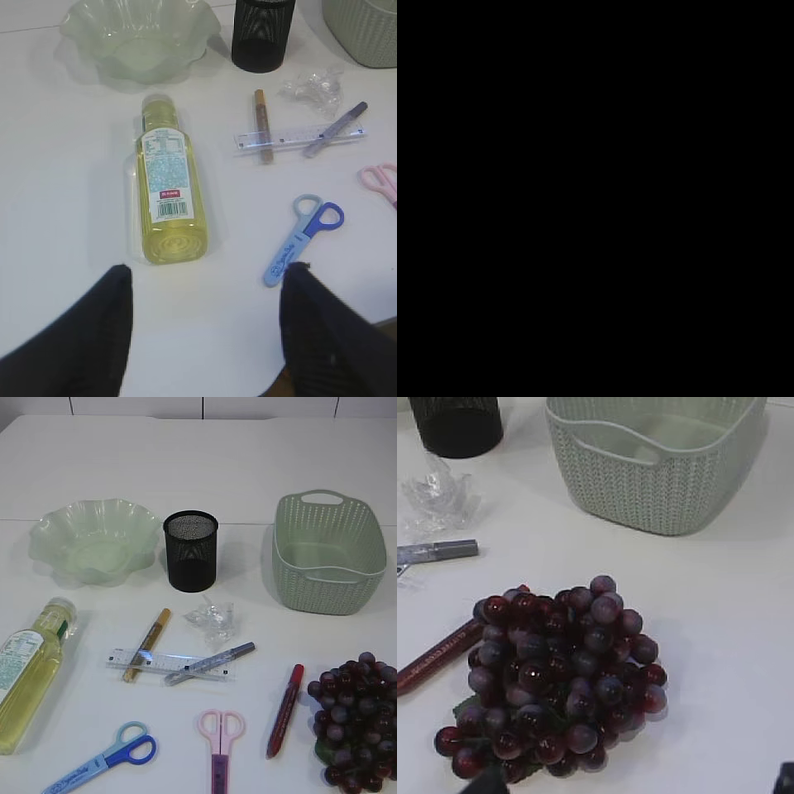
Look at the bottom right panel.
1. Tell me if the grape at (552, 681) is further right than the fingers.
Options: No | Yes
No
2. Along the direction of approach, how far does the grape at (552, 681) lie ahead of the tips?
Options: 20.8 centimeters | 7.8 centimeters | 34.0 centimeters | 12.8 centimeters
20.8 centimeters
